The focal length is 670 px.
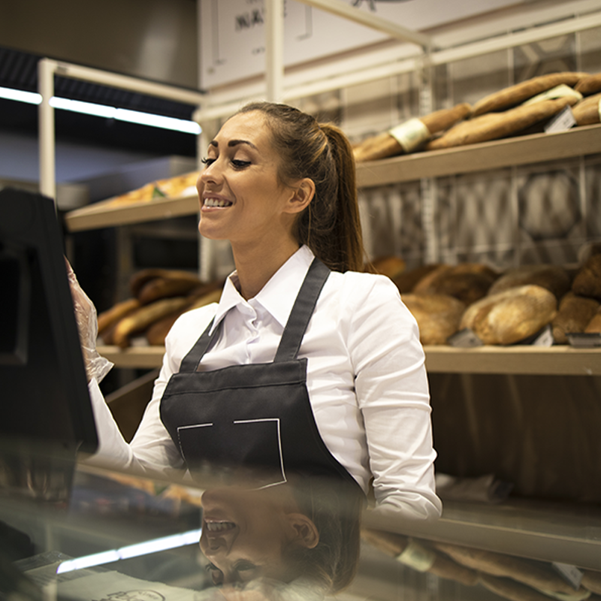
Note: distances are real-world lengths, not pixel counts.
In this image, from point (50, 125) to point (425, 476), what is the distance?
2.05 metres

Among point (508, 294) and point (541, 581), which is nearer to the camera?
point (541, 581)

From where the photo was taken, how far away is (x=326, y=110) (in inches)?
100

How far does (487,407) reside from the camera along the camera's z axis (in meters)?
2.06

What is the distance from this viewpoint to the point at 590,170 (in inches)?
75.0

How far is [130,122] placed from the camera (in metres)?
3.63

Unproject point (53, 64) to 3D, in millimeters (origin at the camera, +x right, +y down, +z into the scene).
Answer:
(-879, -839, 2391)

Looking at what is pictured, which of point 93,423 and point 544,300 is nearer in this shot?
point 93,423

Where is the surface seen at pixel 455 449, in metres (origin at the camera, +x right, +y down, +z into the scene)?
(0.49, 0.47, 2.12)

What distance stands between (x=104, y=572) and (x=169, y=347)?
753 millimetres

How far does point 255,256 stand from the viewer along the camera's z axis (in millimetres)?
1115

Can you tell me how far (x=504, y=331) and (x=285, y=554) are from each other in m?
1.27

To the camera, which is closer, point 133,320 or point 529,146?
point 529,146

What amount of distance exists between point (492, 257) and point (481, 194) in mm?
200

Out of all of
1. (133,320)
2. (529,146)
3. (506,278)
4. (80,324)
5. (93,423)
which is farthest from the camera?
(133,320)

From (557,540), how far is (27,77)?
3100 mm

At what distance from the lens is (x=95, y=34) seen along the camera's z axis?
2.86 m

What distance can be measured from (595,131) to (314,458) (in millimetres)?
936

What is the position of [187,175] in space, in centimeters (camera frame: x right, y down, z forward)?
(-40, -45, 240)

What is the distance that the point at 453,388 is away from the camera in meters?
2.13

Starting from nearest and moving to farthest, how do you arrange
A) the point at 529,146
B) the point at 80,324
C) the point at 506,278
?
the point at 80,324, the point at 529,146, the point at 506,278

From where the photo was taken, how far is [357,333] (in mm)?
982

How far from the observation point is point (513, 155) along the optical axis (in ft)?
4.96
